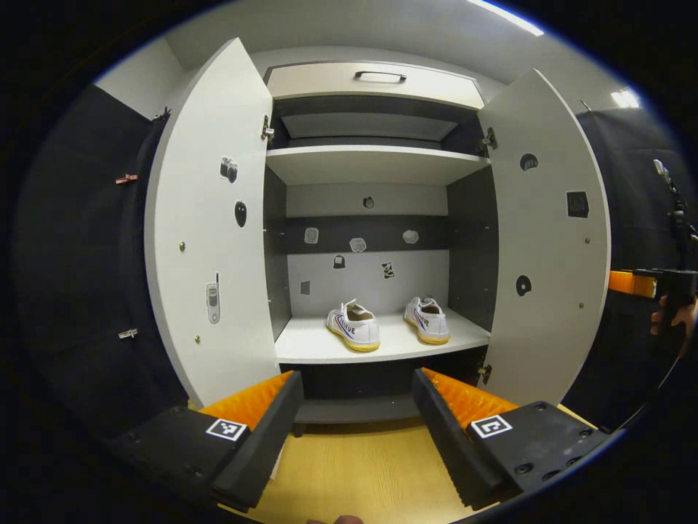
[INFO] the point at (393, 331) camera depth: 0.531 m
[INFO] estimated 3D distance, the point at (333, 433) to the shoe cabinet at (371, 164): 0.788 m
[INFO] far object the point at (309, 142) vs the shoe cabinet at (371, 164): The point at (309, 142)
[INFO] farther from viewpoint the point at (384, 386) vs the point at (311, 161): The point at (384, 386)
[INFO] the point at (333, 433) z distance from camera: 0.471 m
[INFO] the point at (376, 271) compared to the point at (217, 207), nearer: The point at (217, 207)
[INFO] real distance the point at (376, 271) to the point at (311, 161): 0.394 m
